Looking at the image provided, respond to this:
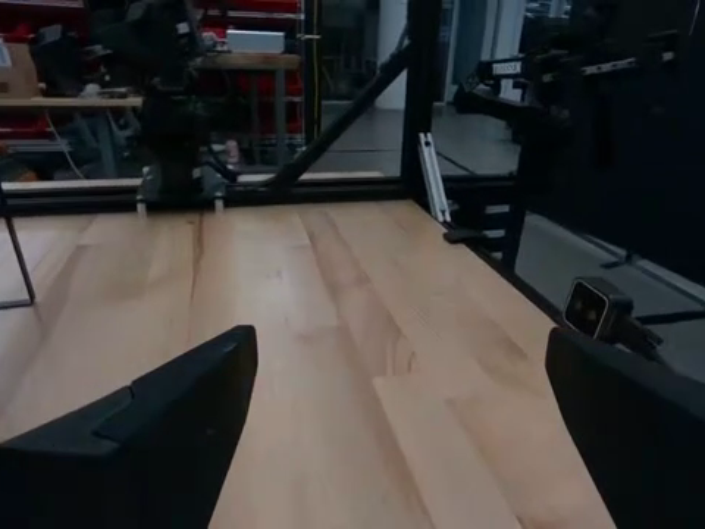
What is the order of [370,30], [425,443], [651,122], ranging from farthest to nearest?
[370,30]
[651,122]
[425,443]

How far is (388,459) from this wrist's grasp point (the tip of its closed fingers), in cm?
21.2

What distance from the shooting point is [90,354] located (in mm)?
383

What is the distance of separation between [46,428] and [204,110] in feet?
2.180

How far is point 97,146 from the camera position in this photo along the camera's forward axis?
3.165 meters

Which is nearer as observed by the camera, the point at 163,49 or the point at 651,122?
the point at 163,49

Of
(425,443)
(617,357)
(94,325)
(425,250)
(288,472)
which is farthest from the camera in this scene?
(425,250)

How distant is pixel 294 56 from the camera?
2.577m

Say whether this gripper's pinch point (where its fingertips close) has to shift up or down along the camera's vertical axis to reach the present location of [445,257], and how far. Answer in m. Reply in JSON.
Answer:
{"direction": "up", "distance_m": 0.028}

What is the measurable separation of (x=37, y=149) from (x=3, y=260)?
3.155 metres

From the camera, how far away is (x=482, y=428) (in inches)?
12.62

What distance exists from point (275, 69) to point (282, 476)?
2578 millimetres

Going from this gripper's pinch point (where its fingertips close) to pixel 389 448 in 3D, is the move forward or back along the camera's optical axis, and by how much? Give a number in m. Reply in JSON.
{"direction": "forward", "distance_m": 0.193}

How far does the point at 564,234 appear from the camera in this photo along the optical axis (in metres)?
3.267

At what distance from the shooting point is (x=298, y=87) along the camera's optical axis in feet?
12.999

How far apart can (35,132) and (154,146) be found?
3209mm

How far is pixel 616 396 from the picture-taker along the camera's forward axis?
0.081m

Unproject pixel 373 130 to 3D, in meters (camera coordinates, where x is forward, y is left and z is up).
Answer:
(4.674, -0.210, 1.317)

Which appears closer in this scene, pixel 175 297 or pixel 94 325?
pixel 94 325

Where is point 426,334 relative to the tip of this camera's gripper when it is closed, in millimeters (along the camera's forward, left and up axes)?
(315, -54, -42)

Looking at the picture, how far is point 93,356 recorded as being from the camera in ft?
1.251

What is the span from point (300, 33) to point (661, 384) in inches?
168.44

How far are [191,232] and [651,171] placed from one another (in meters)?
2.849

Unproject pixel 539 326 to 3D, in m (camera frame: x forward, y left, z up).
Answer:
(0.439, -0.175, -0.058)

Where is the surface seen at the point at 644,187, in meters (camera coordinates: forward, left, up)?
(2.734, -1.710, 0.452)

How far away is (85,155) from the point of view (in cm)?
317.5

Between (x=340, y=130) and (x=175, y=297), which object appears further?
(x=340, y=130)
